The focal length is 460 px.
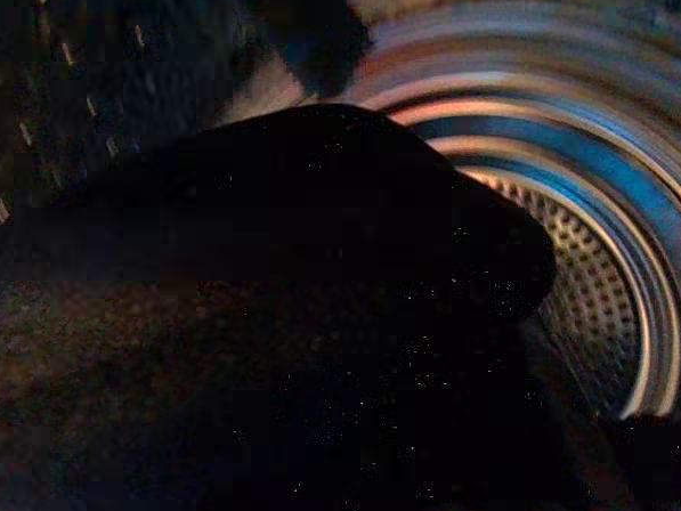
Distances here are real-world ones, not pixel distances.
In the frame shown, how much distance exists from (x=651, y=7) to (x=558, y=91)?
8.1 cm

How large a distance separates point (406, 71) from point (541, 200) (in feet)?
0.583

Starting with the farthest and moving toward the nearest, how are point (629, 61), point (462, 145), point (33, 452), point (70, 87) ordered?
point (462, 145) > point (629, 61) > point (70, 87) > point (33, 452)

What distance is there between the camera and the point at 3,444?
0.063m

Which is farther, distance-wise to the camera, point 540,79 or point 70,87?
point 540,79

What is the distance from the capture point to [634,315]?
0.423 metres

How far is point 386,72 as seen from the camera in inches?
16.57

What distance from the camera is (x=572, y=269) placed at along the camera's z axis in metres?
0.447

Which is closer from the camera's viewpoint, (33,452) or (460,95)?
(33,452)

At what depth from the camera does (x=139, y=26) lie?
0.282m

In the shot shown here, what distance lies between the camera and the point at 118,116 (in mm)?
305

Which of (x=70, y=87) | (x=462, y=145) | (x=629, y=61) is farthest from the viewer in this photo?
(x=462, y=145)

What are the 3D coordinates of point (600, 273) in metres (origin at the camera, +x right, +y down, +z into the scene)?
(0.246, 0.017, 0.436)

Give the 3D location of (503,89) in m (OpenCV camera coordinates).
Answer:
(0.145, -0.148, 0.409)

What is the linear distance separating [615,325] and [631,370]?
4.2cm

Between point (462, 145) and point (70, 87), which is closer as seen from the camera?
point (70, 87)

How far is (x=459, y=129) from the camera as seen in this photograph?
444 mm

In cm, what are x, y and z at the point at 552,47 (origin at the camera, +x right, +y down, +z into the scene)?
(17.4, -17.1, 37.8)

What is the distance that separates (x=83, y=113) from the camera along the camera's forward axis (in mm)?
290

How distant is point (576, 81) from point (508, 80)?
0.179 feet

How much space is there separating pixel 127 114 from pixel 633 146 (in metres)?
0.397

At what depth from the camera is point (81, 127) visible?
293 mm

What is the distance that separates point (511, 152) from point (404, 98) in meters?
0.114
